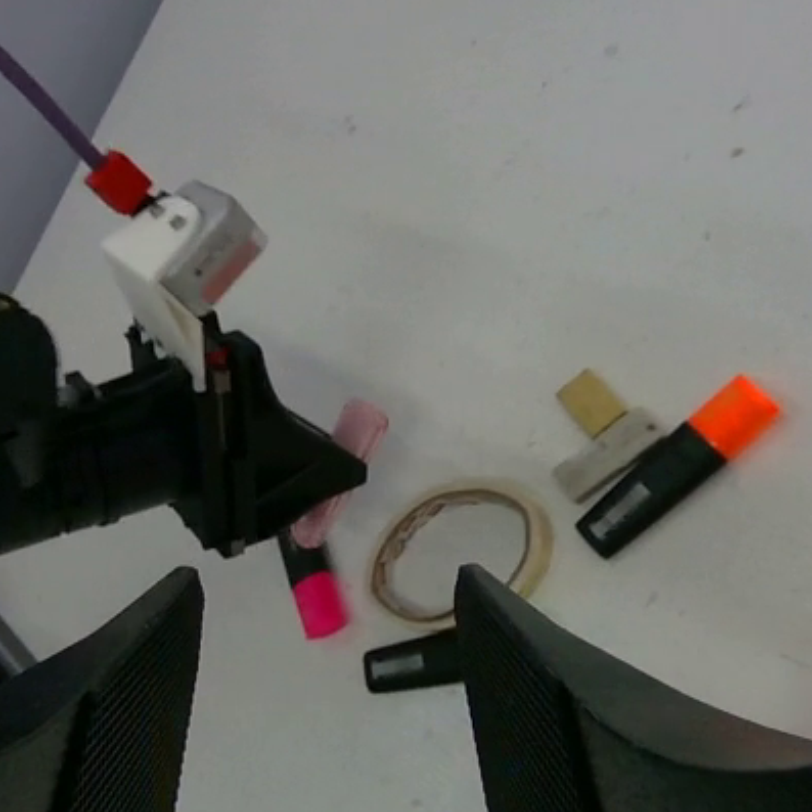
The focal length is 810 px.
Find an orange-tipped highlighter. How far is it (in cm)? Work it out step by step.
Location: (741, 410)
Endpoints: (587, 541), (764, 393)
Apparent size = √((764 − 587)² + (541 − 393)²) = 231 px
Physical size ≈ 10.4 cm
Distance = focal length × physical size ÷ apparent size = 810 × 10.4 ÷ 231 = 36.5 cm
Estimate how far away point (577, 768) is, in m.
0.075
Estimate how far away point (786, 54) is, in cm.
40.8
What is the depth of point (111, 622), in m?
0.109
